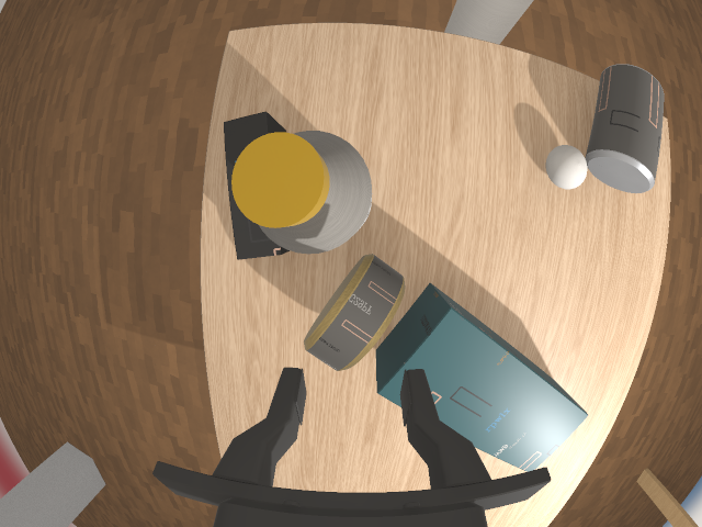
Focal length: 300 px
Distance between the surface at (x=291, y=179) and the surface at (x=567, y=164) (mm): 231
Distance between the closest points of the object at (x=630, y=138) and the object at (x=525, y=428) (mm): 181
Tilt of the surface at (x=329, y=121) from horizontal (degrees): 0
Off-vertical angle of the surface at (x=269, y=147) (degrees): 90
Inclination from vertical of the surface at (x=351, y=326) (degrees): 84
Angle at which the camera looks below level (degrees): 80
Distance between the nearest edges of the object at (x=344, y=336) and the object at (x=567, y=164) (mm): 159
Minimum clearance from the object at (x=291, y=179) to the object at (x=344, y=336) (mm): 17
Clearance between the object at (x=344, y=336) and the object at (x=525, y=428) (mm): 26
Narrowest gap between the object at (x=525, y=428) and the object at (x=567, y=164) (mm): 139
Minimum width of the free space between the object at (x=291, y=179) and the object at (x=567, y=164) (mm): 158
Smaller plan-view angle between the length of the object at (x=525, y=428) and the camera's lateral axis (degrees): 36
